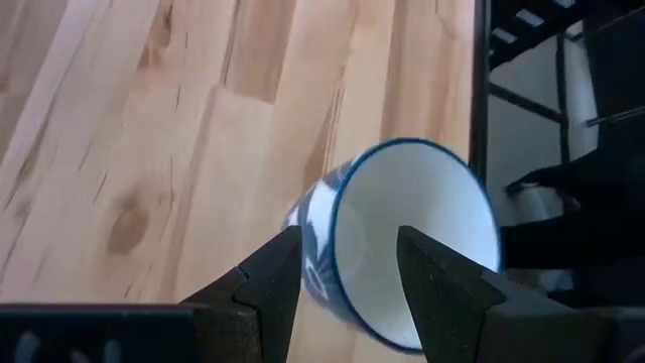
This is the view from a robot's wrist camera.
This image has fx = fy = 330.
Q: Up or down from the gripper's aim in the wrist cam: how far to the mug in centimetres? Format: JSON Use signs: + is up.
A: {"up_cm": 0.4}
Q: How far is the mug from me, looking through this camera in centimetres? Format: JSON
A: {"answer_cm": 14.8}
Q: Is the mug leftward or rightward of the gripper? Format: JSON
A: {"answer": "right"}
